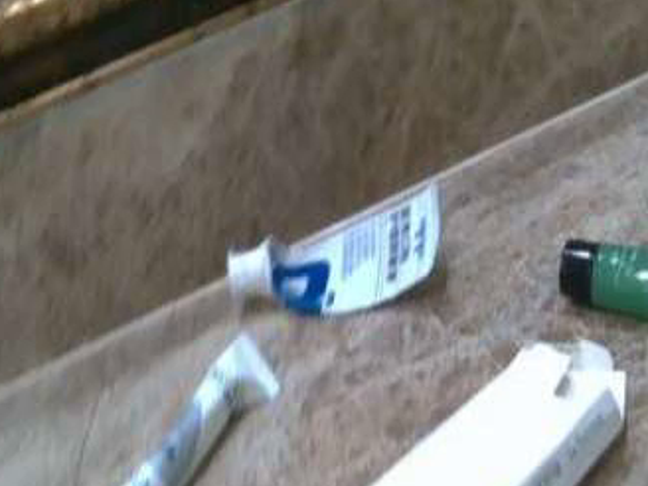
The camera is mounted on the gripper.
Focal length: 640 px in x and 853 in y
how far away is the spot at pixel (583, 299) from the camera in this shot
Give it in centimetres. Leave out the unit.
32.0
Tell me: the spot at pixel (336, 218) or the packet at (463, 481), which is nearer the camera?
packet at (463, 481)
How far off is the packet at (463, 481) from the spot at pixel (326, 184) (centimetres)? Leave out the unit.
26.5
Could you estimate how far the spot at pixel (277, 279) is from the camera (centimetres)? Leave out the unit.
42.4
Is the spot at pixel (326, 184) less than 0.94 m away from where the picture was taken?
Yes.
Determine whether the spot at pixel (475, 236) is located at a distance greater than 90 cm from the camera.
No.
